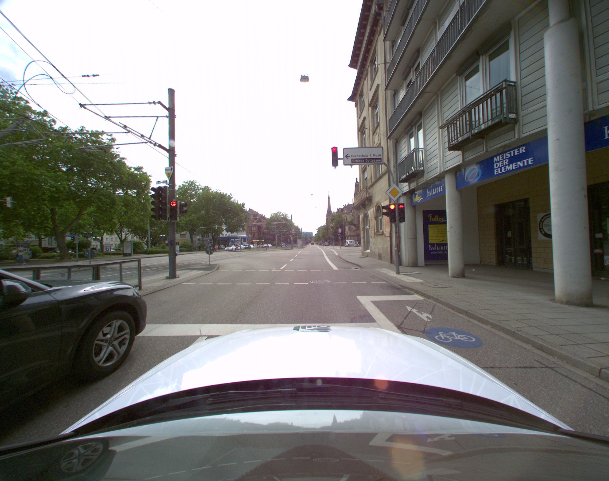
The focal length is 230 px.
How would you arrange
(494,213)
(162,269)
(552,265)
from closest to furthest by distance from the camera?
1. (552,265)
2. (494,213)
3. (162,269)

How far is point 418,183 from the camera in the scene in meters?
10.6

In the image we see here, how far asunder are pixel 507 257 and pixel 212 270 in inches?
583

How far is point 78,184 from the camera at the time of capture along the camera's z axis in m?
26.4

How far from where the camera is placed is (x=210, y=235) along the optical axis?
76117 mm

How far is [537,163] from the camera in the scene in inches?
223

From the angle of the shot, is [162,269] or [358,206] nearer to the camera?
[162,269]

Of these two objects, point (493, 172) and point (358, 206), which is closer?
point (493, 172)

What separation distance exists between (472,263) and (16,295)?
14995 mm

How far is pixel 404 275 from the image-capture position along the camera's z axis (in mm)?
9511

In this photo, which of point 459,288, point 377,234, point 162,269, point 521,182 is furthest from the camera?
point 377,234

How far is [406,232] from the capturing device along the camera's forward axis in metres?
12.3

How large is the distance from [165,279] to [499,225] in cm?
1542

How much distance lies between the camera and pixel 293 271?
38.2 ft

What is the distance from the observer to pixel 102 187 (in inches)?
1118

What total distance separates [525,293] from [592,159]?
544cm

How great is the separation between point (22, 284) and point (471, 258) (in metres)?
15.1

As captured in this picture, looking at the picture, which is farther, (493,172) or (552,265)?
(493,172)

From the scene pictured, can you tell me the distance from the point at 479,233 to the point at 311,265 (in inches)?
376

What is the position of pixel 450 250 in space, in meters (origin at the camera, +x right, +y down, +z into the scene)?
(5.26, 0.42, 8.47)

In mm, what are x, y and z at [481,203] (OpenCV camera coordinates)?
(9003, -1822, 11859)

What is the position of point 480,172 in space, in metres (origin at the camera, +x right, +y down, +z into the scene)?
(5.39, -2.07, 7.16)

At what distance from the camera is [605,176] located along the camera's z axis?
22.5 ft
